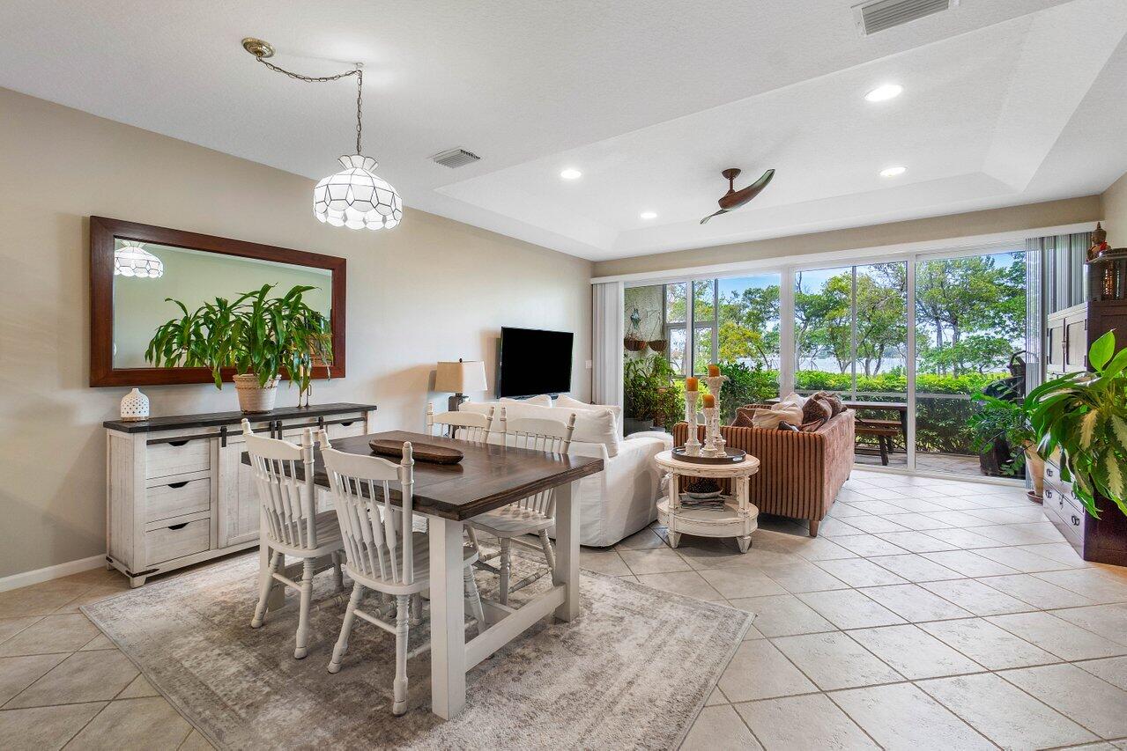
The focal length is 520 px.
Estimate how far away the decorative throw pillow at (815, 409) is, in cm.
400.4
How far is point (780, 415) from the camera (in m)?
3.834
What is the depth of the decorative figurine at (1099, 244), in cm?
400.8
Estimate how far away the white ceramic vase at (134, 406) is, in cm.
299.6
